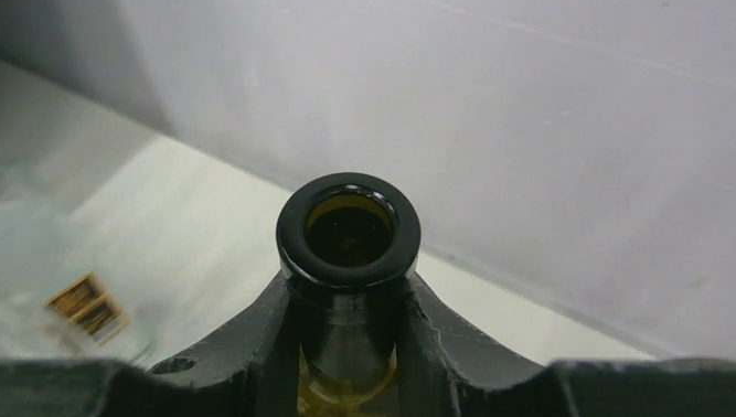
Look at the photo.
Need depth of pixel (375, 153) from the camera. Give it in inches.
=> 17.5 in
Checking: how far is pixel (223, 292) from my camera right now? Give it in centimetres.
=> 44.0 cm
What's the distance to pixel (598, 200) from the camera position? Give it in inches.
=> 14.2 in
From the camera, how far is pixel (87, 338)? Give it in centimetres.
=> 32.4 cm
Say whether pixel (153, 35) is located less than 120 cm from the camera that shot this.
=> yes
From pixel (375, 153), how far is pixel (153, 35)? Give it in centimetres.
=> 26.6 cm
